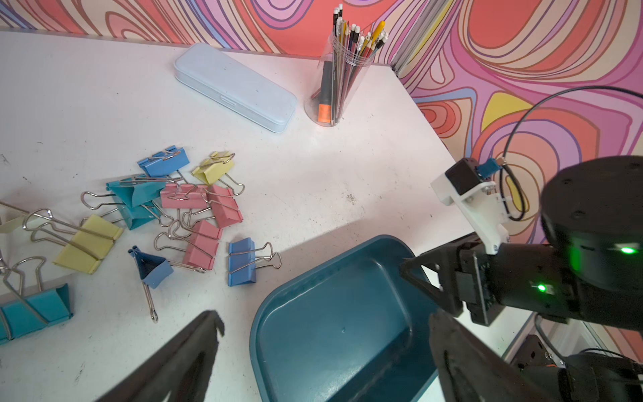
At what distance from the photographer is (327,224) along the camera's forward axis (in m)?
0.370

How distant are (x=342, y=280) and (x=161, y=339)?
222mm

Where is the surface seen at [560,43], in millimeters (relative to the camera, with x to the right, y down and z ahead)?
(491, -298, 462)

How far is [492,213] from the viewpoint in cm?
23.3

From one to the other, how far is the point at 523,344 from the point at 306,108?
0.595 m

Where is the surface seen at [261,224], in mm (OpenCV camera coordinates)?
(-90, 37, 330)

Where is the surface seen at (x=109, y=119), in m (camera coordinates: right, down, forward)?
(-0.299, -0.103, 0.315)

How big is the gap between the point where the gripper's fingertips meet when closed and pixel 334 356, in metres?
0.230

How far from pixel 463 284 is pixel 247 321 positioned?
243mm

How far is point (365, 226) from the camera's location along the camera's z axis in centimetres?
39.8

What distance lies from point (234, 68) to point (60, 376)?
1.406ft

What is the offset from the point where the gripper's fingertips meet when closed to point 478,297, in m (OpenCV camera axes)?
(0.153, 0.041, 0.124)

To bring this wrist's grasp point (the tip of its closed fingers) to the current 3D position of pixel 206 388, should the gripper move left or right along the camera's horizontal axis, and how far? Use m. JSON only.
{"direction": "left", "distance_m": 0.047}

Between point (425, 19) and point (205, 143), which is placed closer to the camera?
point (205, 143)

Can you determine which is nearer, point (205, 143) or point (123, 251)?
point (123, 251)

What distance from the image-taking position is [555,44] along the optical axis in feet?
1.534

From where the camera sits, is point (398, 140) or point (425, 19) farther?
point (425, 19)

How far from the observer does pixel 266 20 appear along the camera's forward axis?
487mm

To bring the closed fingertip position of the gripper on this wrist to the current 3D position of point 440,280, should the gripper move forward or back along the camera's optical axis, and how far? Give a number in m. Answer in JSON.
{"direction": "forward", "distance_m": 0.156}

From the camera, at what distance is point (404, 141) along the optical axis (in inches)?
22.09

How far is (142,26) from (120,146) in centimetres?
24.6

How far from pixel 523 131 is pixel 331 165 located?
1.595 feet

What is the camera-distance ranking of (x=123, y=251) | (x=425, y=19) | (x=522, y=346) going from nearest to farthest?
(x=123, y=251) → (x=522, y=346) → (x=425, y=19)

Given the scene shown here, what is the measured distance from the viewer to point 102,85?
0.333m

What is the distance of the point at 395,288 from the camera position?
1.160ft

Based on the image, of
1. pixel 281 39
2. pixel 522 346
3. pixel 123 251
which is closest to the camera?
pixel 123 251

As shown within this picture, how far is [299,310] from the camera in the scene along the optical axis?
29.1cm
